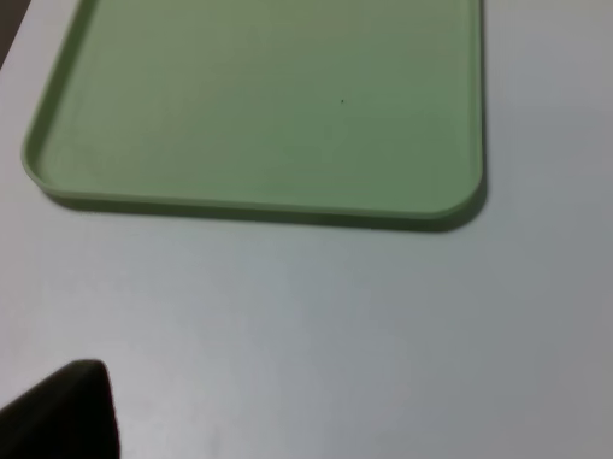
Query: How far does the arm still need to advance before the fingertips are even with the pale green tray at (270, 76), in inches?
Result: About 13.4 in.
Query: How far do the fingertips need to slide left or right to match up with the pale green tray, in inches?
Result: About 2.6 in left, I think.
